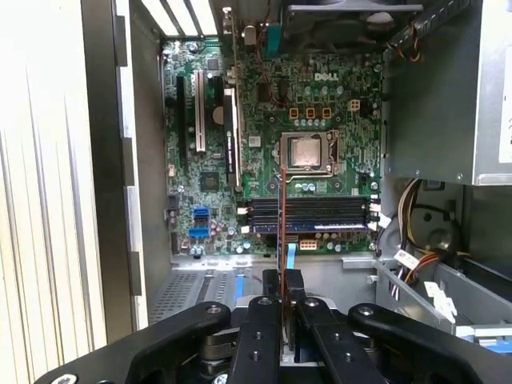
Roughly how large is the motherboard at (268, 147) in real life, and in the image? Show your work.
Physical size ≈ 24.4 cm
Opposite edges: (167, 148), (379, 146)
Apparent size = √((379 - 167)² + (148 - 146)²) = 212 px
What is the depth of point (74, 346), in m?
0.395
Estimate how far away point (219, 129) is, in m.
0.356
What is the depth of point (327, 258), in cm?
39.3
